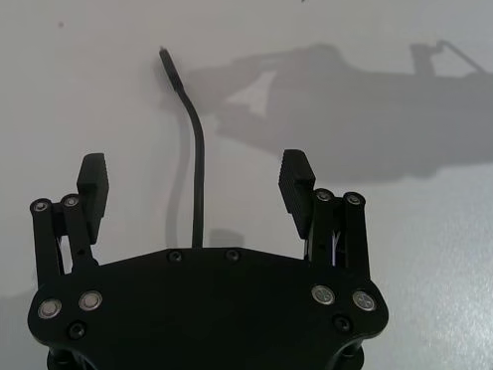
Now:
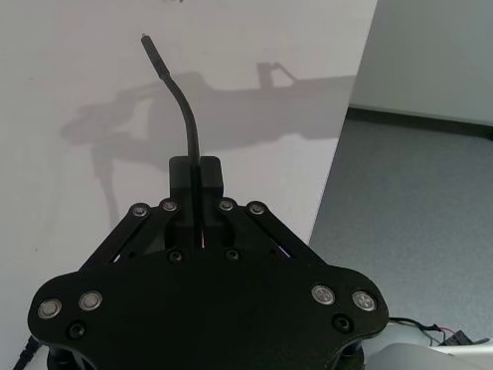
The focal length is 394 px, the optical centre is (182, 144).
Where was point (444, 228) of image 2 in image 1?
out of view
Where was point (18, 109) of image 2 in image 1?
[79, 102]
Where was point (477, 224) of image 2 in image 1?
out of view
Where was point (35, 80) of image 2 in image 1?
[102, 65]
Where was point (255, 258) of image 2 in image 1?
on the gripper
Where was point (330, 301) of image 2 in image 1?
on the gripper
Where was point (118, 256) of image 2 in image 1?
on the gripper
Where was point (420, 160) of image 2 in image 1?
out of view
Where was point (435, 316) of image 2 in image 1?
out of view
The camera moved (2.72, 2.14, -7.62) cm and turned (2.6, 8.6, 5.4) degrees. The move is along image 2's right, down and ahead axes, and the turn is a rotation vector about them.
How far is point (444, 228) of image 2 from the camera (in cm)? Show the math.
Match in image 1: out of view, so can't triangulate
Depth ≈ 101.6 cm
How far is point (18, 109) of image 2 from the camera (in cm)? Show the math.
Match in image 1: (79, 102)
Lens distortion: small
Without the rotation = (79, 102) rotated by (-2.6, -8.6, -5.4) degrees = (10, 131)
Parallax in y = 131 − 109 = 22 px
Pixels from centre = 131 − 144 = -13 px
Depth = (focal length × move down − pixels from centre × move ahead) / parallax = (394 × 2.14 − (-13) × (-7.62)) / 22 = (843.16 − 99.06) / 22 = 744.1 / 22 = 33.8 cm
